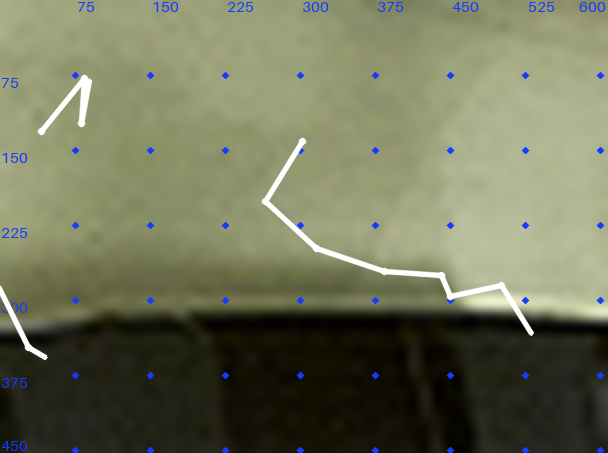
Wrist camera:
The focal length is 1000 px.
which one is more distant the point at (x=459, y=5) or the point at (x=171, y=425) the point at (x=459, y=5)
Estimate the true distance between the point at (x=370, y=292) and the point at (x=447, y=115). 9.4in
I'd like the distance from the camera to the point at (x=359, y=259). 40.5in
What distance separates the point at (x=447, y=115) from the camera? 44.7in
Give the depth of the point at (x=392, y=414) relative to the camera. 27.8in
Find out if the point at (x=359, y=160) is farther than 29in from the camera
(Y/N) Y
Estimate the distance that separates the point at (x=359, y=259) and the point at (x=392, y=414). 13.3in
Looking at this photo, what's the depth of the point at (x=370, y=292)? 40.5in
